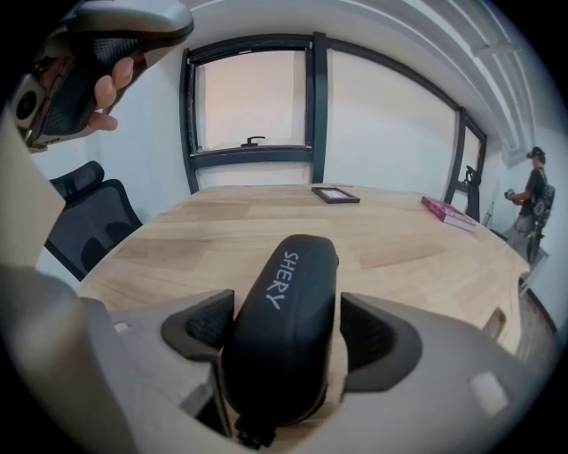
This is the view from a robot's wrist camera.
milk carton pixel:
Not visible.
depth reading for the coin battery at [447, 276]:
No coin battery visible.
distance camera to point [390, 279]:
5.3 inches.
point [236, 277] depth (from camera):
5.8 inches.
